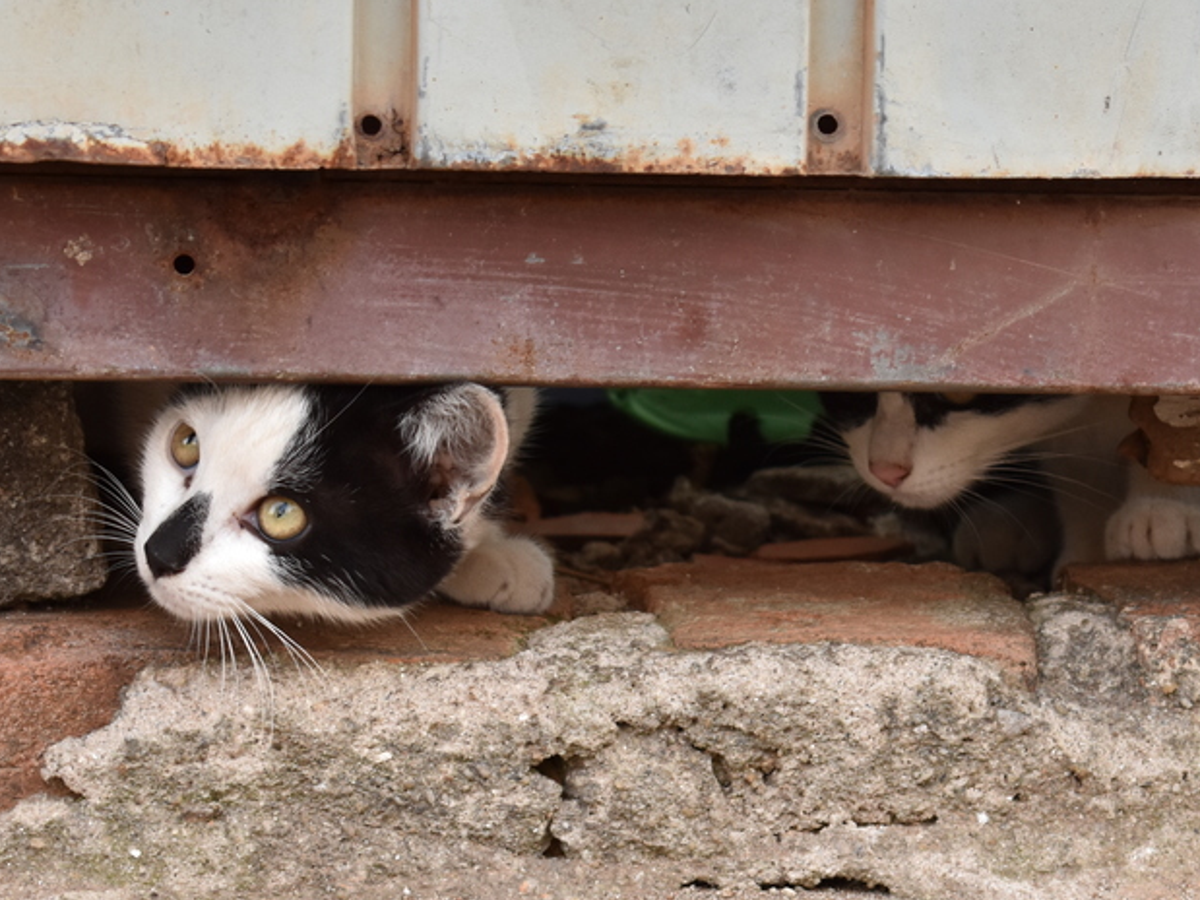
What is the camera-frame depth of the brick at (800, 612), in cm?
155.6
